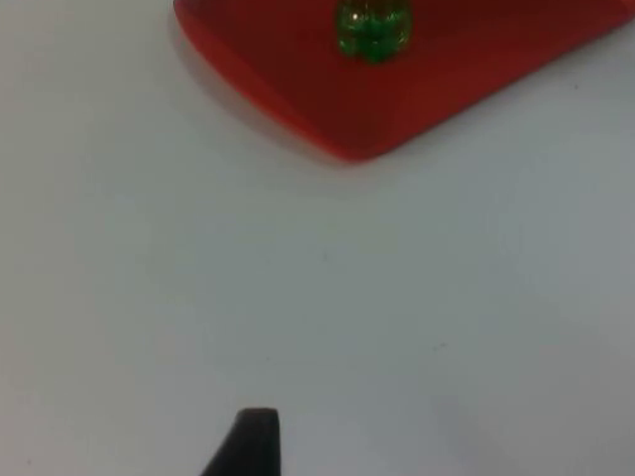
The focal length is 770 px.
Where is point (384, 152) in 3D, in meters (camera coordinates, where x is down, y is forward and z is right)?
(-0.063, 0.568, 0.049)

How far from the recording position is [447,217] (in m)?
0.532

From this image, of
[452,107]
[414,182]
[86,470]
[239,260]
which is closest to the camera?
[86,470]

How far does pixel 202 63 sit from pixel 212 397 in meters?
0.310

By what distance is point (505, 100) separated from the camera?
0.613 meters

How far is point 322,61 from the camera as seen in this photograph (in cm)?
63.7

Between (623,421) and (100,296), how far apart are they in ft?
1.039

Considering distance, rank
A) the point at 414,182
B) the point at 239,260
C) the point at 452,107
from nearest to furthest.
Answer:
1. the point at 239,260
2. the point at 414,182
3. the point at 452,107

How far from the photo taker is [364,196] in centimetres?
54.5

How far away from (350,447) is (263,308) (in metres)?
0.105

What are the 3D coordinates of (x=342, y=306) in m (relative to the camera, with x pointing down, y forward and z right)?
(0.043, 0.483, 0.016)

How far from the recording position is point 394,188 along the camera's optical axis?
0.549 m

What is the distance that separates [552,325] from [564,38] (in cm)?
28.8

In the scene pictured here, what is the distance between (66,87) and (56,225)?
0.147m

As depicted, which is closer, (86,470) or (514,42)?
(86,470)

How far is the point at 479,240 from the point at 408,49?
8.12 inches

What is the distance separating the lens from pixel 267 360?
17.97 inches

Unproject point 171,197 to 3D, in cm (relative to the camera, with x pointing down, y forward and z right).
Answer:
(-2.8, 54.2, -10.3)

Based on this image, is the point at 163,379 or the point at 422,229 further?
the point at 422,229

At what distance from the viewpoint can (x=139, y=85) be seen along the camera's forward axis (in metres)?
0.621

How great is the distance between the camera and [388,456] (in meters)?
0.419

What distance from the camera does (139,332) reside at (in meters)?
0.468

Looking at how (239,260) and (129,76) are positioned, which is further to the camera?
(129,76)
